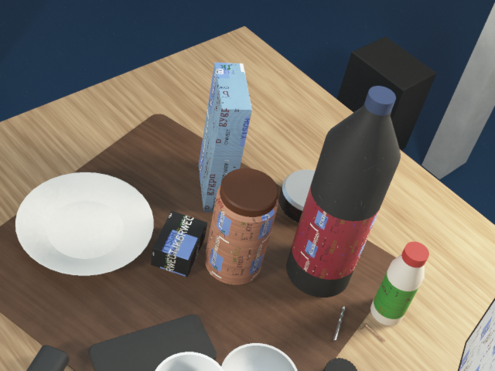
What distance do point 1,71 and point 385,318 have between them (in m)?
1.937

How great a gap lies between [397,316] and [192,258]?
0.272 metres

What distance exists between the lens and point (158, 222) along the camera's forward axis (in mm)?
1062

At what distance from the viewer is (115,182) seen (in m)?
1.075

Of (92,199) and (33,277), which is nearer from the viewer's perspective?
(33,277)

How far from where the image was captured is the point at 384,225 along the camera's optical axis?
1127mm

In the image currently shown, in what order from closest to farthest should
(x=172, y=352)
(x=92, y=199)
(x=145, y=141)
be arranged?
(x=172, y=352) → (x=92, y=199) → (x=145, y=141)

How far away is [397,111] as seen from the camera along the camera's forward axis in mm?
2360

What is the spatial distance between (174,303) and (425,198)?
0.436 m

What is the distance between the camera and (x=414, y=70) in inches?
93.12

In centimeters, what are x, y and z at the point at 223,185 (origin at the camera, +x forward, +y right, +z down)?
(92.0, -2.9, 0.0)

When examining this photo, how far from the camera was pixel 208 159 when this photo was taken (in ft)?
3.444

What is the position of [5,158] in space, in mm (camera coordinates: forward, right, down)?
(1102, -345, -39)

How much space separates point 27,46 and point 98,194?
1767 millimetres

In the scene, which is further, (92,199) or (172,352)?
(92,199)

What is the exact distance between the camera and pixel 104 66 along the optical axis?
266.6cm

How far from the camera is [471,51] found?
10.101 ft

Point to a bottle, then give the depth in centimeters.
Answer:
[400, 284], 94.3 centimeters
